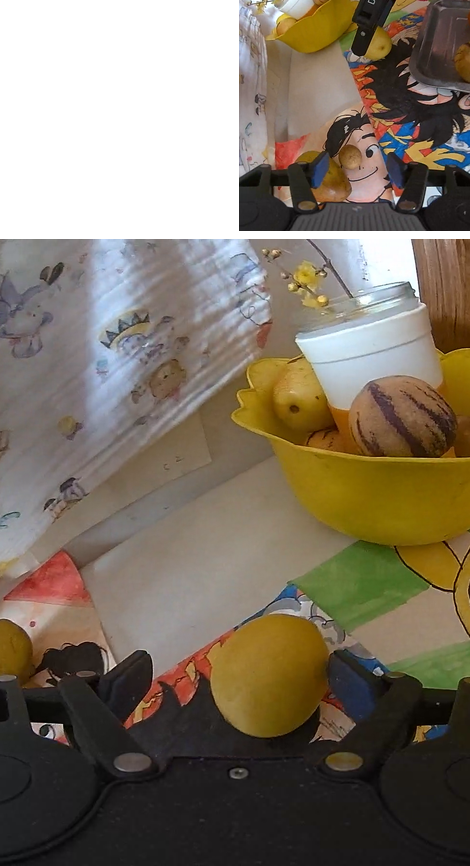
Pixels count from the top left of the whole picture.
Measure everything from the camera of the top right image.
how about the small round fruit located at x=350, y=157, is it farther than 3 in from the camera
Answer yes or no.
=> yes
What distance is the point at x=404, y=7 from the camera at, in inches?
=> 11.4 in
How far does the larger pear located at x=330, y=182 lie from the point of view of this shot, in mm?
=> 157 mm
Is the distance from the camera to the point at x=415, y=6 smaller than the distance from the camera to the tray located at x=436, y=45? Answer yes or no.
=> no
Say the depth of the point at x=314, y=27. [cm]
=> 27.6 cm
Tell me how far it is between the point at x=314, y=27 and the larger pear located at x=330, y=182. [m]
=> 0.258 m
